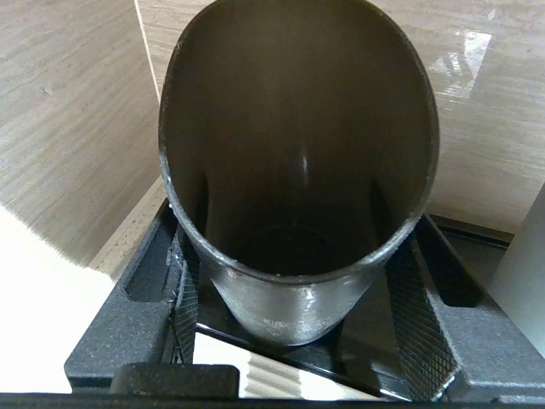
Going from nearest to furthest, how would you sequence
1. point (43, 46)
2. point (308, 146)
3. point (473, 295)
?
point (473, 295), point (308, 146), point (43, 46)

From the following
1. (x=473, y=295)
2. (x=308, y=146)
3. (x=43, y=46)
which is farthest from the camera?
(x=43, y=46)

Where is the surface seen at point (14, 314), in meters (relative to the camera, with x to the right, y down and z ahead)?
(-0.116, 0.049, 0.162)

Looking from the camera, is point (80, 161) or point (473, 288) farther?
point (80, 161)

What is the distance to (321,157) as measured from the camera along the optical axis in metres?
0.10

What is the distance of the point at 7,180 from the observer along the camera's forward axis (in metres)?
0.14

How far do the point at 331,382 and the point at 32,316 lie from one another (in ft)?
0.46

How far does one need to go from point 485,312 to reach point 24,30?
0.17m

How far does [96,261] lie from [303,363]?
12.5 cm

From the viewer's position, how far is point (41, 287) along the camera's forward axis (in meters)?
0.17

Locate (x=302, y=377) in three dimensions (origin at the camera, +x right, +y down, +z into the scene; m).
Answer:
(0.011, 0.066, 0.142)

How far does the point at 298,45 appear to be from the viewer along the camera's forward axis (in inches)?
3.13

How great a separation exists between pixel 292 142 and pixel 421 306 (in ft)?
0.18

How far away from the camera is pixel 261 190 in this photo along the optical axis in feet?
0.38

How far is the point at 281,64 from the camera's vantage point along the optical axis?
3.28 inches

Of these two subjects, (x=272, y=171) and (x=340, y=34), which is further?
(x=272, y=171)

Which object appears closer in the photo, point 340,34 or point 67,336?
point 340,34

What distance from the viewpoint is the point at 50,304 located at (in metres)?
0.18

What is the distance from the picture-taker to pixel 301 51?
8.1 centimetres

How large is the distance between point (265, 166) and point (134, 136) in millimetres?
131

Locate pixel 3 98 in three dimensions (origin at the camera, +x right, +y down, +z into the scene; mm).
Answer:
(-99, -39, 134)

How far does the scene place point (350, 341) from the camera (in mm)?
153

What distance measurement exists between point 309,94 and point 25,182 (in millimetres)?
129
